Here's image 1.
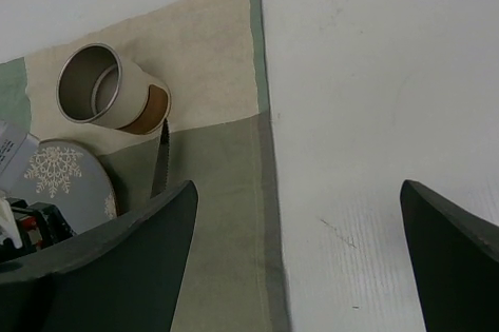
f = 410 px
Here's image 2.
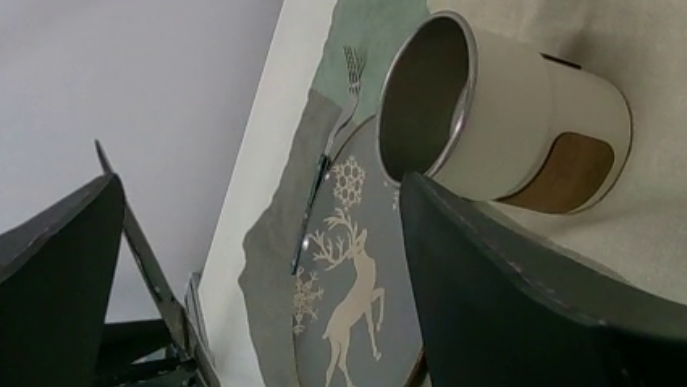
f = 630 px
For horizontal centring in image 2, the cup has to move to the left.
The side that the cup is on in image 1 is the left.
